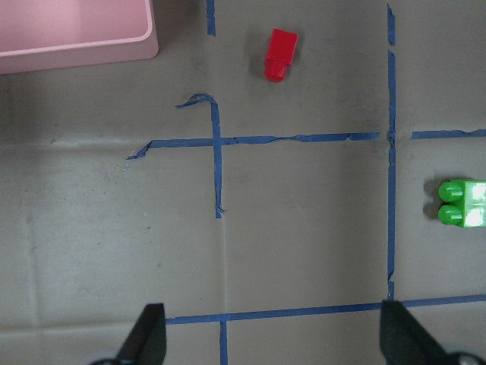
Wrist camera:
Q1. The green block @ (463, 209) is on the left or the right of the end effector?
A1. right

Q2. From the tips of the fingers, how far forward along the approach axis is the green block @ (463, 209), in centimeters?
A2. 31

